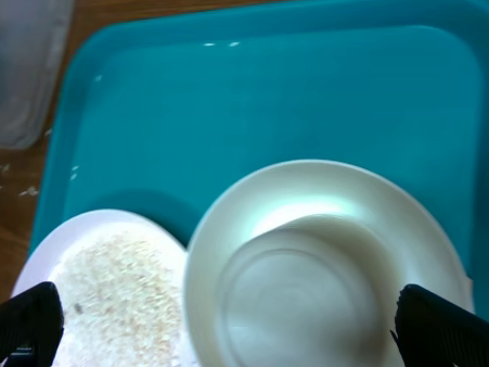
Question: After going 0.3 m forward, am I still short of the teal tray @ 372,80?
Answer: No.

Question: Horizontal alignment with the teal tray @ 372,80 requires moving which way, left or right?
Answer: Right, as far as I can tell.

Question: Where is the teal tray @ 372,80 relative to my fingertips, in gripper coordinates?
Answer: Move 0.080 m to the right, 0.037 m up and 0.128 m forward.

